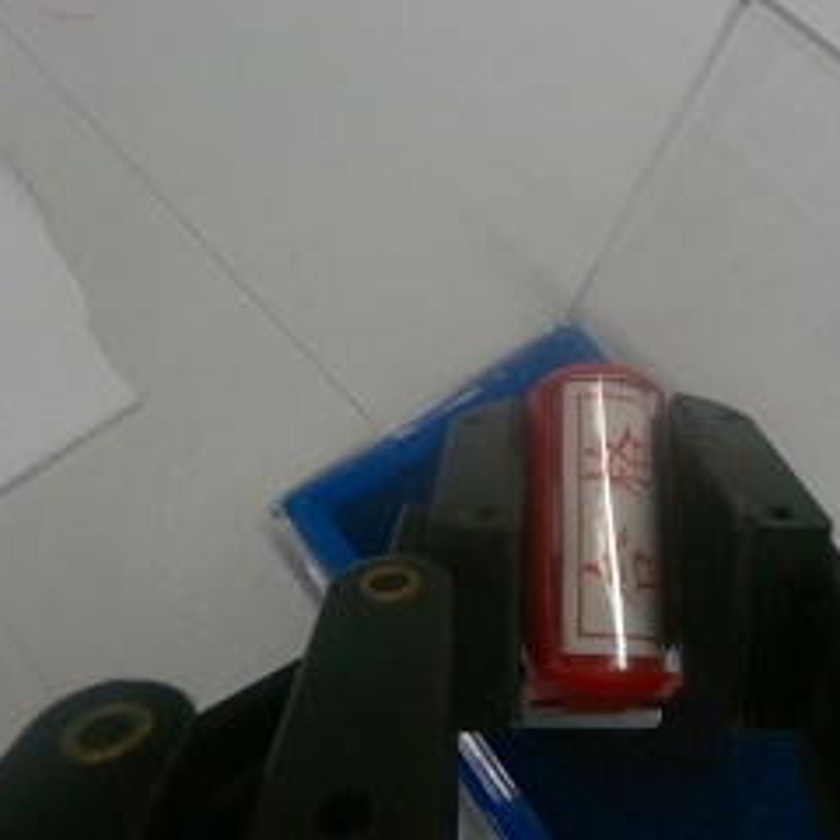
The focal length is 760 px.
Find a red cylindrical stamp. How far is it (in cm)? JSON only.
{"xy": [603, 670], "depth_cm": 8.2}
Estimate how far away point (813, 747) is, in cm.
7.2
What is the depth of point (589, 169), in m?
0.238
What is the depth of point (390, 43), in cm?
26.1
